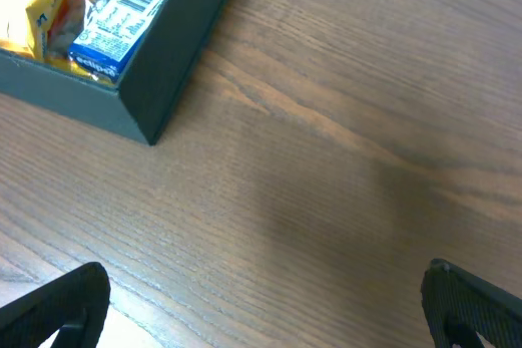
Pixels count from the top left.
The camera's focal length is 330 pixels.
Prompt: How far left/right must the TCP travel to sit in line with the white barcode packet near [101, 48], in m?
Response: left 0.095m

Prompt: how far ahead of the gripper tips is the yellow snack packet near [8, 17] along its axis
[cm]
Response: 13.0cm

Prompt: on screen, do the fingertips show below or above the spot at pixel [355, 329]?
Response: above

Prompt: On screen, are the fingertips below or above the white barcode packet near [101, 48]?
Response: below

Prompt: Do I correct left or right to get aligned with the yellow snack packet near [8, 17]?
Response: left

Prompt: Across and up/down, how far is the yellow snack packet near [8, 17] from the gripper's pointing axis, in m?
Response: left 0.146m, up 0.072m

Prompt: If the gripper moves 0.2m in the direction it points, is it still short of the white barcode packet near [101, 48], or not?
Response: nope

